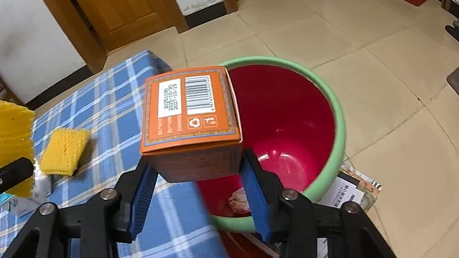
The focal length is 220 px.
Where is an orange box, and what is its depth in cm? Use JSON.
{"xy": [192, 138], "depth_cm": 8.7}
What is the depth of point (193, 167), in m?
0.101
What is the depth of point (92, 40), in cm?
190.7
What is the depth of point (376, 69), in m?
0.813
